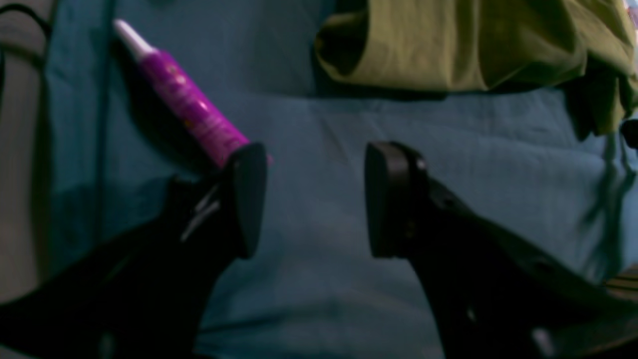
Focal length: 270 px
depth of the olive t-shirt at (474,45)
I need it in millimetres. Answer: Maybe 194 mm.
which one closer to camera, point (470,135) or point (347,88)? Answer: The closer one is point (347,88).
Could you work out the distance between point (62,32) and the olive t-shirt at (474,45) (millimetres)? Answer: I'd say 234 mm.
depth of point (615,230)
I need it in millimetres. Answer: The depth is 332 mm.
What depth would a depth sensor at the camera report for point (166,141) (millimetres)? Answer: It's about 128 mm away.
Tell me the distance between the camera and point (437,108). I need it in millimetres. Answer: 212 mm.
